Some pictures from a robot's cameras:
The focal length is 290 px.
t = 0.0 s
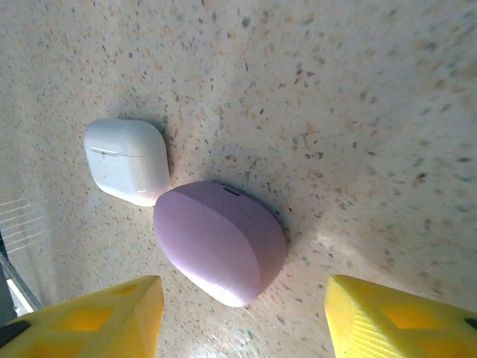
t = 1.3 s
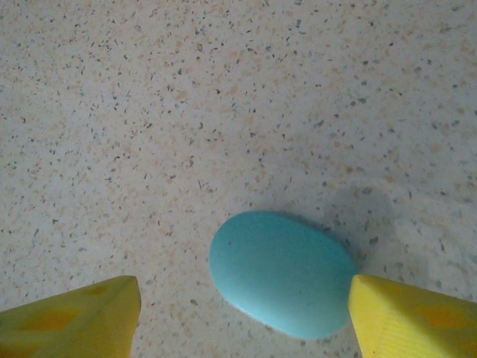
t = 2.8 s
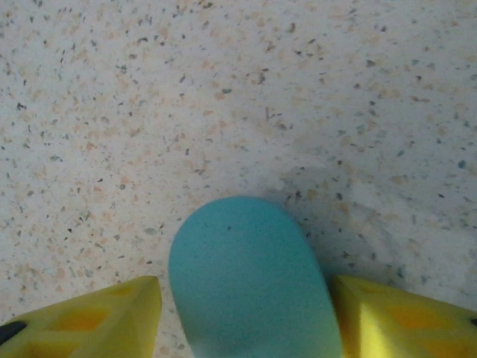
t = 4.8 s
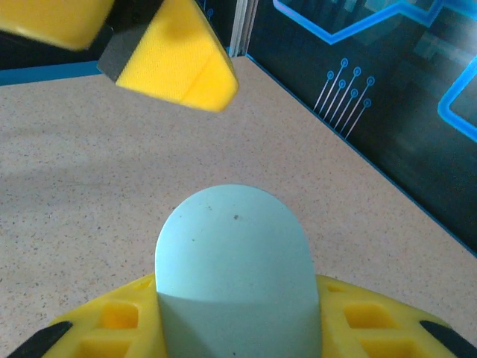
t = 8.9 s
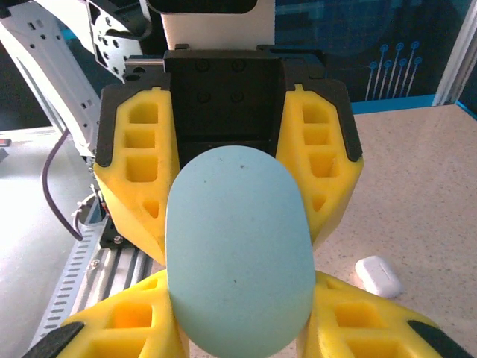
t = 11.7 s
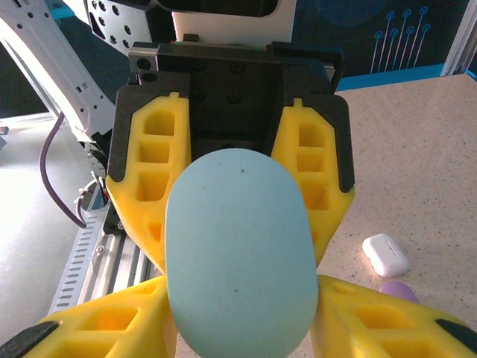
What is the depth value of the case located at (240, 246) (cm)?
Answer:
About 7.7 centimetres.
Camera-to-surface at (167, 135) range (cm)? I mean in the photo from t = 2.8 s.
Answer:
I'd say 11.0 centimetres.
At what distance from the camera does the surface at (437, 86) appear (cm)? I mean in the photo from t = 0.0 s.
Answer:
Roughly 7.4 centimetres from the viewpoint.
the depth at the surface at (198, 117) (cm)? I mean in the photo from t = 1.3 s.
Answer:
15.8 centimetres from the camera.
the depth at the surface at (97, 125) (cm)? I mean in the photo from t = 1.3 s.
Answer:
It's roughly 18.3 centimetres from the lens.
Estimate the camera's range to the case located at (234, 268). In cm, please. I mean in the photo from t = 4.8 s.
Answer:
Close to 7.1 centimetres.
